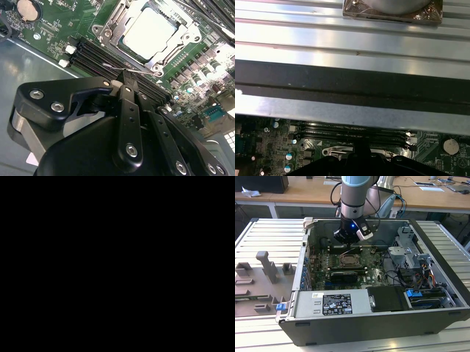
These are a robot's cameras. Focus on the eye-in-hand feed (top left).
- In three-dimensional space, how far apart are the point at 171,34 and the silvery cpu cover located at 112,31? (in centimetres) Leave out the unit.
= 6.1
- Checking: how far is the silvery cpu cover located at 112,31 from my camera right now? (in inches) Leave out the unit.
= 6.0
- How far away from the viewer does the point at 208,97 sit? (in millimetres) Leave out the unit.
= 203
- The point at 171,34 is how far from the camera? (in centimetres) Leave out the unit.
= 14.8
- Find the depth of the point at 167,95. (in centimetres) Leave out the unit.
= 20.2
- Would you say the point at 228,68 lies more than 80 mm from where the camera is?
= yep
